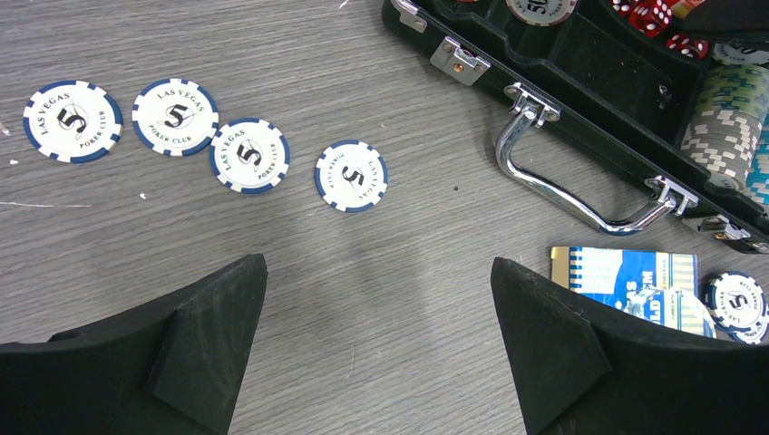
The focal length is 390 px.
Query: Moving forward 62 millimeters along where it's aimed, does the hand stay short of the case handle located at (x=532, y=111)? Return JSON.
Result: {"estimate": true}
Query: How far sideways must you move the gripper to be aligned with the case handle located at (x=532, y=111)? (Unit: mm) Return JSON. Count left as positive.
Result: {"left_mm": -85}
